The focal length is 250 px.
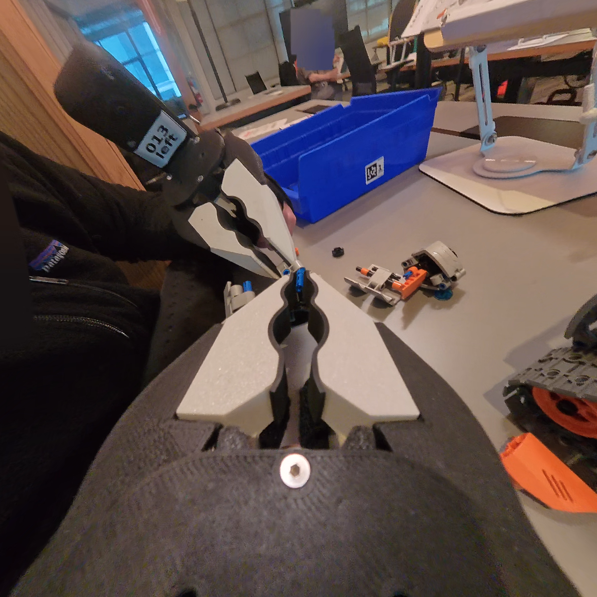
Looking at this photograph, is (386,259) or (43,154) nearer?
(386,259)

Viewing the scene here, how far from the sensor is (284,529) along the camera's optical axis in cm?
4.2

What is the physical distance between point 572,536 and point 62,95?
35.8 cm

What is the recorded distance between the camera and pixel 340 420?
0.07m

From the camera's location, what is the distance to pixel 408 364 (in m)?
0.08

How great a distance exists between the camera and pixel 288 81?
3.30 meters

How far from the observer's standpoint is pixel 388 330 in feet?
0.30

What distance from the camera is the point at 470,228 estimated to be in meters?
0.30

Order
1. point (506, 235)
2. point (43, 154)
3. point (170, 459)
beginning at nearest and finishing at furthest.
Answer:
point (170, 459) < point (506, 235) < point (43, 154)

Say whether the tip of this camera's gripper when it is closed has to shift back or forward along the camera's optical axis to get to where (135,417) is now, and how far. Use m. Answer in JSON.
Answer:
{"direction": "back", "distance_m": 0.090}

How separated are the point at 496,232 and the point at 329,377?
12.27 inches

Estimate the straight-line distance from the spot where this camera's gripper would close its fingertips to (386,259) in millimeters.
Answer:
182

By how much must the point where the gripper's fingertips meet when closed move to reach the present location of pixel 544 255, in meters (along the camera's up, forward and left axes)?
(0.026, 0.088, -0.236)

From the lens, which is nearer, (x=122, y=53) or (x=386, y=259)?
(x=386, y=259)

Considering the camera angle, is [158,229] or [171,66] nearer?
[158,229]

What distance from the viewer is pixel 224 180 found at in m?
0.20

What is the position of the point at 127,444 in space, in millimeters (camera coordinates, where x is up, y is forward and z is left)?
(-33, 57, 39)

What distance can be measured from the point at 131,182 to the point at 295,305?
0.73 metres

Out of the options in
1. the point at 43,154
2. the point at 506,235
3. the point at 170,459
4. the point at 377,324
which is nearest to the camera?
the point at 170,459

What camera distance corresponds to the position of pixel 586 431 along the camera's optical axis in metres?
0.13

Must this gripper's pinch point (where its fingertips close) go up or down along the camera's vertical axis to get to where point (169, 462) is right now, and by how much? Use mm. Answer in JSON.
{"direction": "down", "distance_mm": 50}

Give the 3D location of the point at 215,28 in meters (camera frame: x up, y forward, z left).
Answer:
(5.387, 4.990, 1.663)

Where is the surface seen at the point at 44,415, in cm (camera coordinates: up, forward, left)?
(-7.9, 16.9, 17.2)

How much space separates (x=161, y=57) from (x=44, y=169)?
5.91 m

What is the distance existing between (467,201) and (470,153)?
162 mm

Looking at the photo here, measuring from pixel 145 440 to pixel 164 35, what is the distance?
17.957 feet

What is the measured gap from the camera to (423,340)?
0.697 ft
